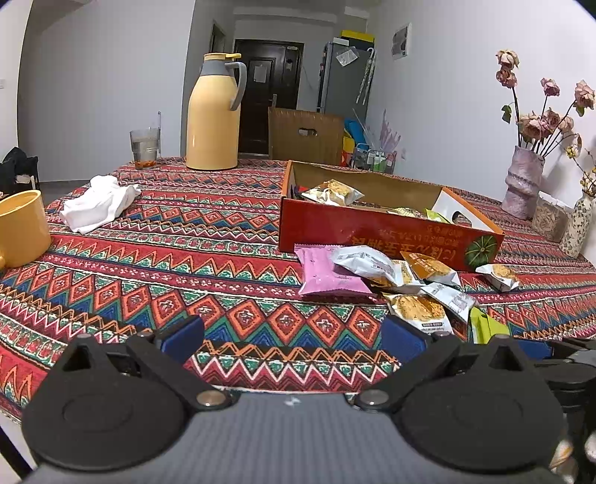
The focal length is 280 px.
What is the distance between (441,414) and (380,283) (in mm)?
235

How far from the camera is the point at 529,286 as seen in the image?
1.084 ft

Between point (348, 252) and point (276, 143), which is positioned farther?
point (276, 143)

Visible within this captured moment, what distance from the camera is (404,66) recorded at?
185.0cm

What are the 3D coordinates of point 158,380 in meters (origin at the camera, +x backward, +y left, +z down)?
(-0.066, 0.038, 0.037)

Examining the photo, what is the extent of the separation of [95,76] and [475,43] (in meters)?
3.442

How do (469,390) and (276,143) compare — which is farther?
(276,143)

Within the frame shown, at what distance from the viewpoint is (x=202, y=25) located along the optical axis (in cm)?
223.6

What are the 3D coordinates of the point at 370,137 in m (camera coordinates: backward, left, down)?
(-2.765, -0.827, -1.199)

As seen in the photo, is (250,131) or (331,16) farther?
(250,131)

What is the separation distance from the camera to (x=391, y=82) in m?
2.164

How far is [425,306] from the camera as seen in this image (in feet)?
0.800

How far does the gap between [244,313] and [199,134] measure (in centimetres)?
54.9

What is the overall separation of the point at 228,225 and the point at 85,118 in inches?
129.46

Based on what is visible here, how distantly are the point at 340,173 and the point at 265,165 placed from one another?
1.027ft

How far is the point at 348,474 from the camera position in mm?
36

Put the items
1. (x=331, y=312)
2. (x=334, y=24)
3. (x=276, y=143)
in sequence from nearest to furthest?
(x=331, y=312) < (x=276, y=143) < (x=334, y=24)

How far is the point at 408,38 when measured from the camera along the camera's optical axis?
1.701m

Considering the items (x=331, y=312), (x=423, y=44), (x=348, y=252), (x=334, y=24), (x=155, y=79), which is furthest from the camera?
(x=334, y=24)

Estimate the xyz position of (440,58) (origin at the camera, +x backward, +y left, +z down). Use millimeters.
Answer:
(-1324, -963, -1256)

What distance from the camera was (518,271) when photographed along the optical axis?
378 millimetres

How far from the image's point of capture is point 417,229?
0.321 metres

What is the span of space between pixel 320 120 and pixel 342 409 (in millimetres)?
1417
